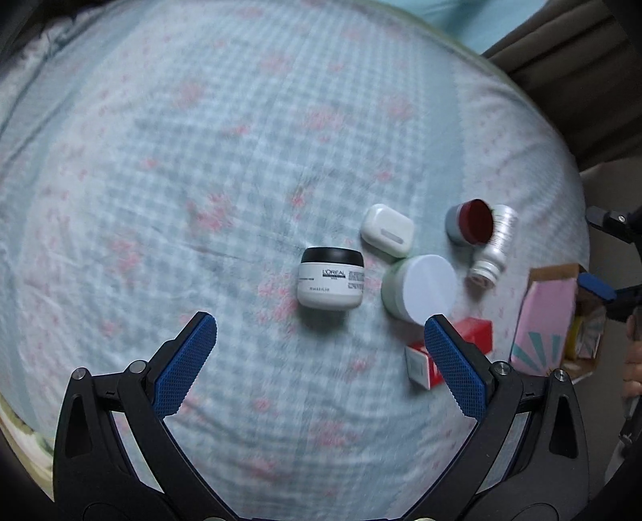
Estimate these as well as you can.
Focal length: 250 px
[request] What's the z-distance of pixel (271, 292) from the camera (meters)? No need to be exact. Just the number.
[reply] 0.22
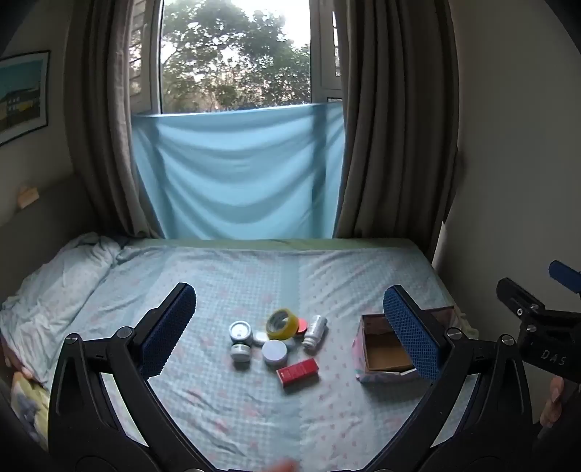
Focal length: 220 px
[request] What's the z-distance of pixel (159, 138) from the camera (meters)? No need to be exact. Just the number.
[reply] 1.05
